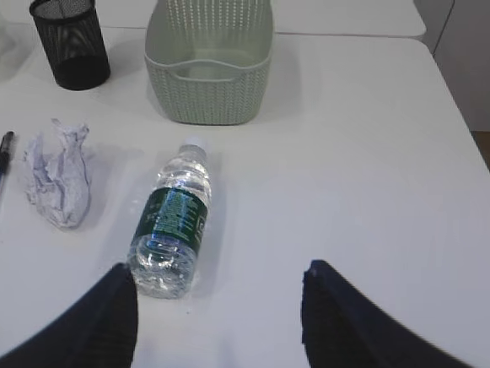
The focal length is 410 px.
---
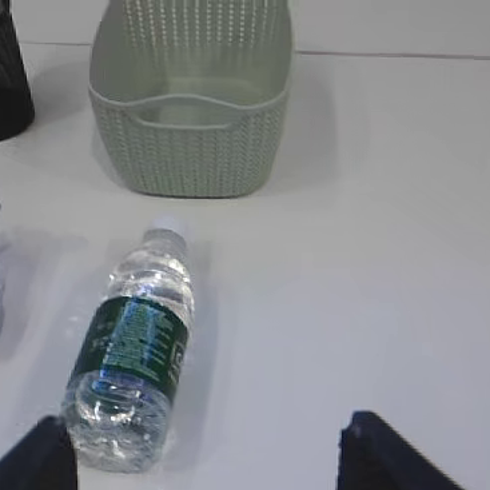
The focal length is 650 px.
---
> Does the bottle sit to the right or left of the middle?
left
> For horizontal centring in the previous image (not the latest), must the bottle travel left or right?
right
